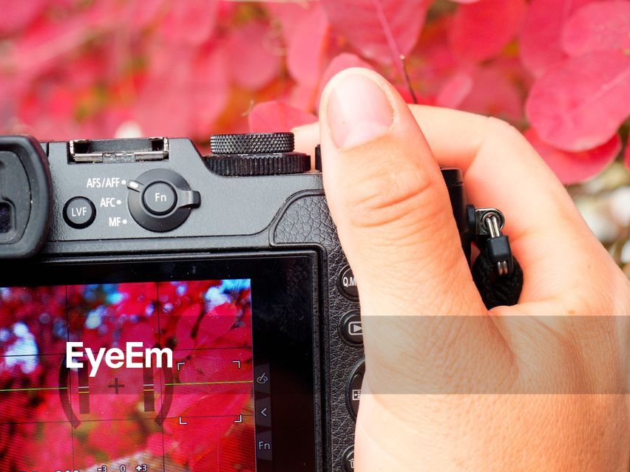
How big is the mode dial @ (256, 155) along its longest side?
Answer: Roughly 0.9 inches
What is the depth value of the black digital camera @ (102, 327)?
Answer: Roughly 10.8 inches
